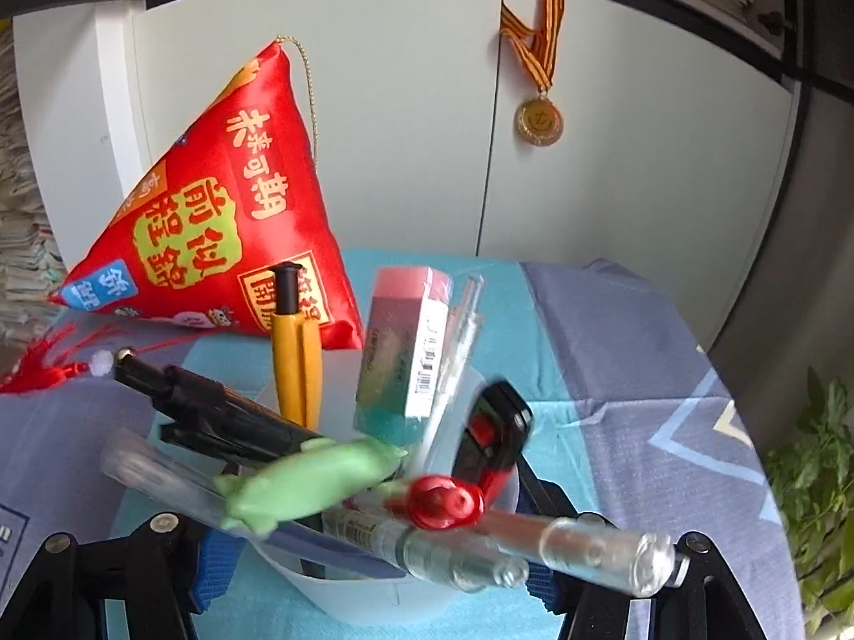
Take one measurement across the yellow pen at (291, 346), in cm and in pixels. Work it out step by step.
Actual size ≈ 1.3 cm
Endpoints: (272, 348), (320, 345)
Size in pixels = √((320 − 272)² + (348 − 345)²) = 48 px
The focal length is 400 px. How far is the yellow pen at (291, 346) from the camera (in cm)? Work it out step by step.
Distance = focal length × actual size ÷ size in pixels = 400 × 1.3 ÷ 48 = 10.8 cm
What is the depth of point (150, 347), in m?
0.255
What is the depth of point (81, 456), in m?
0.184
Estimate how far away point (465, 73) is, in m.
0.405
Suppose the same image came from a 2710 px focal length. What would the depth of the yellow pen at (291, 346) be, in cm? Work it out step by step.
Distance = focal length × actual size ÷ size in pixels = 2710 × 1.3 ÷ 48 = 73.4 cm
